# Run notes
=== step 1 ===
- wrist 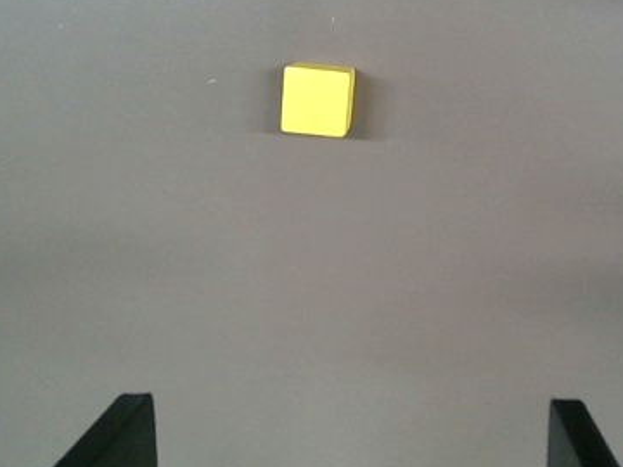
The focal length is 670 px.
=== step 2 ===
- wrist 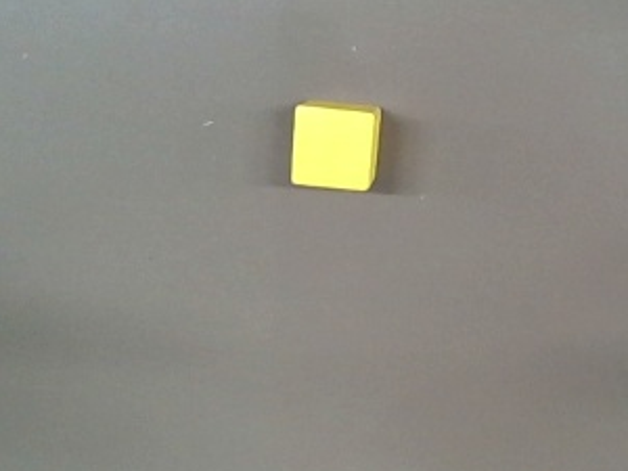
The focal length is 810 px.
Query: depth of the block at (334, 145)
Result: 0.506 metres
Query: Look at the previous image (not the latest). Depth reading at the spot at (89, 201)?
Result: 0.611 metres
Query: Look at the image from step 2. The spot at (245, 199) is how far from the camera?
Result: 0.578 metres
